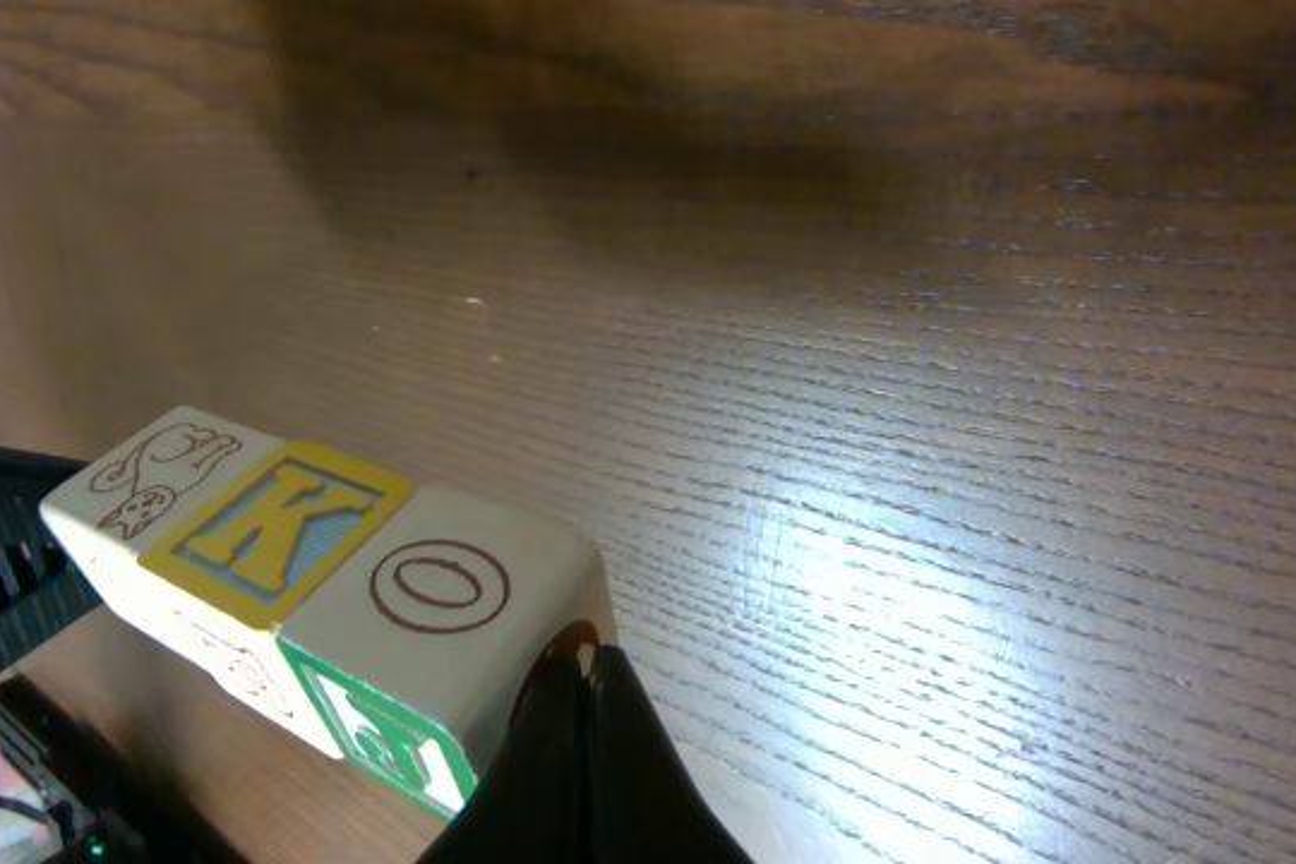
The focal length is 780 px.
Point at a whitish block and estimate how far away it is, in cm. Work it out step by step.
Position in the image: (416, 637)
Edges: (344, 745), (548, 522)
Apparent size = √((548 - 344)² + (745 - 522)²) = 302 px
True size ≈ 3.9 cm
Depth = focal length · true size / apparent size = 780 · 3.9 / 302 = 10.1 cm
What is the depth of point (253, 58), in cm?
25.3
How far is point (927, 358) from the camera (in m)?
0.156
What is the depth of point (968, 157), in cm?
14.4
